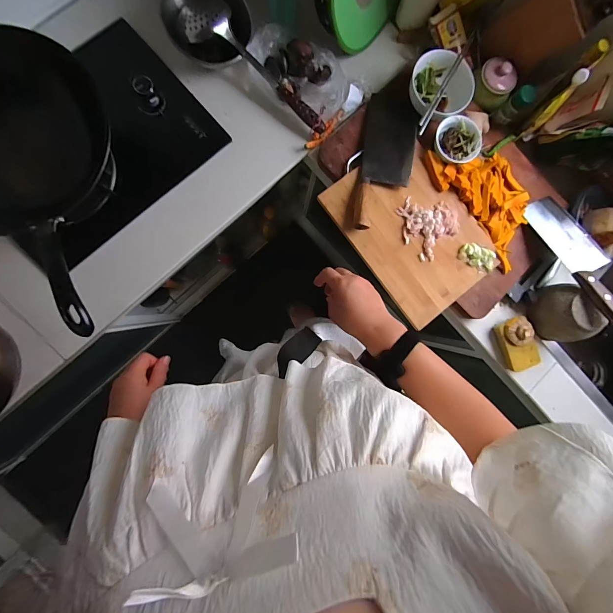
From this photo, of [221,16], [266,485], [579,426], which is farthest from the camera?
[221,16]

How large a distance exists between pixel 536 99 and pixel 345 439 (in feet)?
2.615

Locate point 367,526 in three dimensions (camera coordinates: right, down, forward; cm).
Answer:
(3.4, 12.1, 17.8)

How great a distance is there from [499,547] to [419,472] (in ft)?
0.235

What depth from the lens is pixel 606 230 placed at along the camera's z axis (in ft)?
2.095

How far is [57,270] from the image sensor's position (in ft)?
1.540

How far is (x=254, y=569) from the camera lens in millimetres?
170

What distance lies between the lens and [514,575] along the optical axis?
0.137 metres

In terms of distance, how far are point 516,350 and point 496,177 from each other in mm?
371

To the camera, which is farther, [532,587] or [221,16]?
[221,16]

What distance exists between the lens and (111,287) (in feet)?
2.070

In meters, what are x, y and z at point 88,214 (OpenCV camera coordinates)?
(-0.389, -0.166, 0.583)

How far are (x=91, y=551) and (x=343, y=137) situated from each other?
27.18 inches

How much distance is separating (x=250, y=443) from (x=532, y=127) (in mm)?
832

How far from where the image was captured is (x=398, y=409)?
24.8cm

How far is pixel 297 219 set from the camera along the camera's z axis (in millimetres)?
1322

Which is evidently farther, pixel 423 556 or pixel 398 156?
pixel 398 156

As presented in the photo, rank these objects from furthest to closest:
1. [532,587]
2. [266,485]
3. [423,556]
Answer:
[266,485], [423,556], [532,587]

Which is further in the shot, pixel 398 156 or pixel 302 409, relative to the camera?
pixel 398 156

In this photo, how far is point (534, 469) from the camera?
164mm

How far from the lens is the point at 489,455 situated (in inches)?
7.76

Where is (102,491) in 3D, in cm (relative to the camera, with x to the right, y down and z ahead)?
(-14.0, 12.8, 23.2)

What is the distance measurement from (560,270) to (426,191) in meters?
0.360
